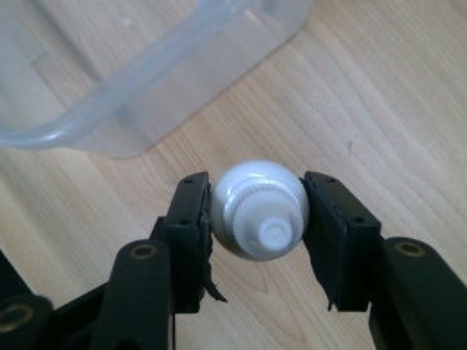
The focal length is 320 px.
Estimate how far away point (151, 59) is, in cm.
20.7
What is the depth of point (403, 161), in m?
0.20
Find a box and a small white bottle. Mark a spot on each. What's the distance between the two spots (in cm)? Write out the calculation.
Box: pixel (80, 75), depth ≈ 20.7 cm
Small white bottle: pixel (259, 210), depth ≈ 7.9 cm
Gap in the image plane ≈ 12.9 cm
Depth gap = 20.7 − 7.9 = 12.8 cm
Total distance = √(gap in the image plane² + depth gap²) = √(12.9² + 12.8²) = 18.2 cm
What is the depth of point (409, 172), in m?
0.20
